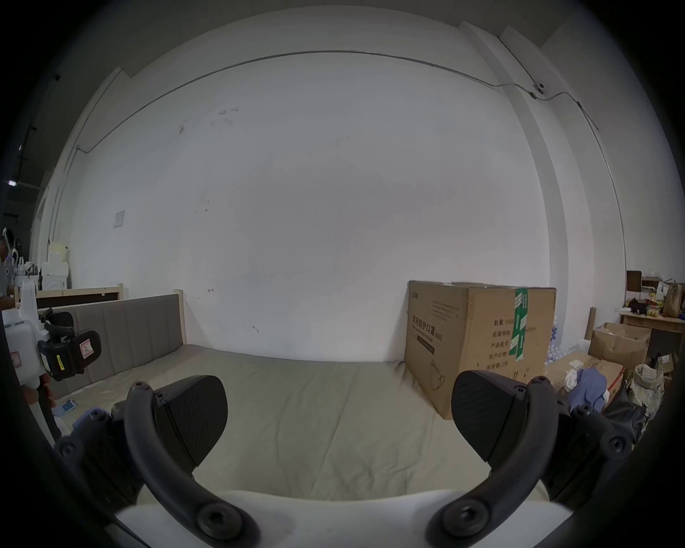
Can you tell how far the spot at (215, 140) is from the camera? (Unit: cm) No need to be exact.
about 114 cm

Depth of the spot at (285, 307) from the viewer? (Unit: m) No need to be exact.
about 1.15 m

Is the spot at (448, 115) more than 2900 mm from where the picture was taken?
no

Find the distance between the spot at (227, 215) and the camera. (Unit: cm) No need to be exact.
about 114 cm

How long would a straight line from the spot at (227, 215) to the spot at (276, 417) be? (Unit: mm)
about 1171 mm

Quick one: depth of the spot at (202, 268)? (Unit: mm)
about 1138 mm

